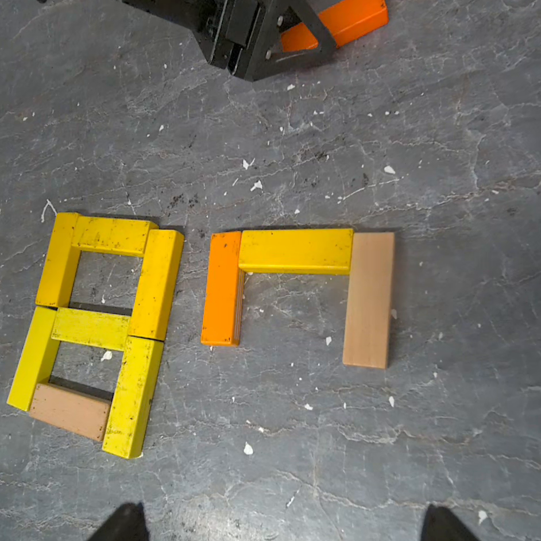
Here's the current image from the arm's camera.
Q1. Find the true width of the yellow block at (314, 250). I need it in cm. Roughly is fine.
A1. The yellow block at (314, 250): about 3 centimeters.

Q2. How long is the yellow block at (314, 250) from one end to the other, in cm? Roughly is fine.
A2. Best guess, 9 centimeters.

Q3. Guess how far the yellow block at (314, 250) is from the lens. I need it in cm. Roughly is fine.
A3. About 29 centimeters from the camera.

